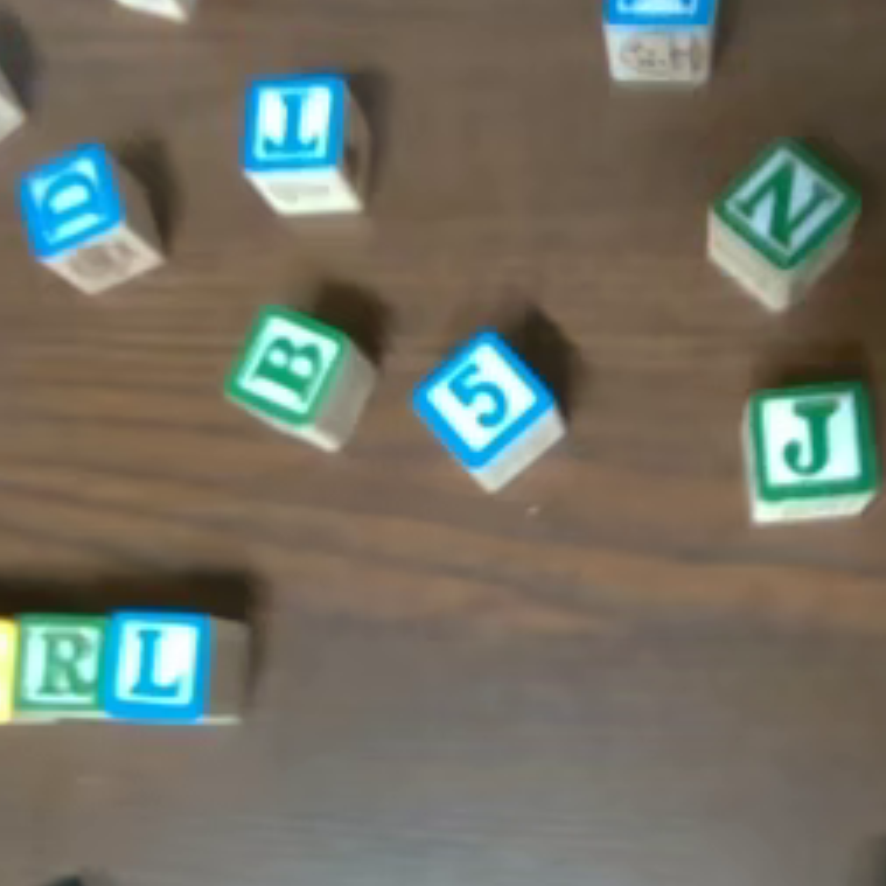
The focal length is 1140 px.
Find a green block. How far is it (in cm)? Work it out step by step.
Position in the image: (61, 642)
Edges: (59, 618), (59, 719)
Size in pixels = 719 - 618 = 101 px
Physical size ~ 2.9 cm
Distance = focal length * physical size / size in pixels = 1140 * 2.9 / 101 = 32.7 cm
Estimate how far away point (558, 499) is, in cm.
33.7
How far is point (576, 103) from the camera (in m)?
0.354
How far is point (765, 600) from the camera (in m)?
0.321
